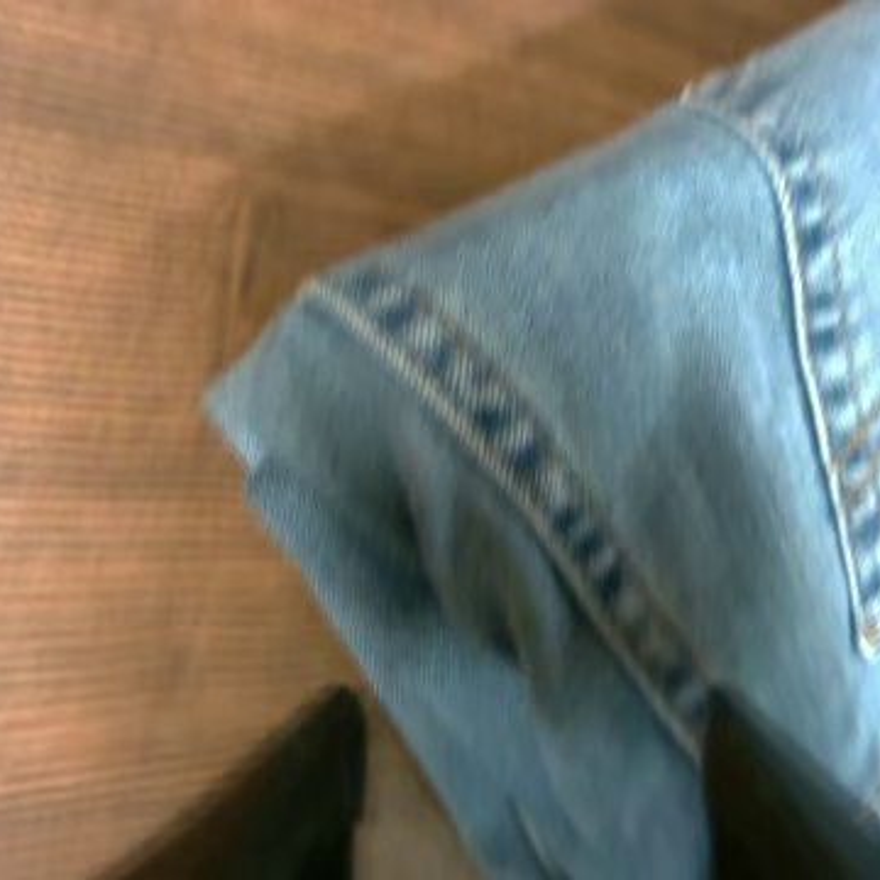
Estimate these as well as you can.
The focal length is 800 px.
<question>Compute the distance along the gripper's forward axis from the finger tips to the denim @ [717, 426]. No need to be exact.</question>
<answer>3 in</answer>
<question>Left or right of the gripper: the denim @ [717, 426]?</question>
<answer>right</answer>
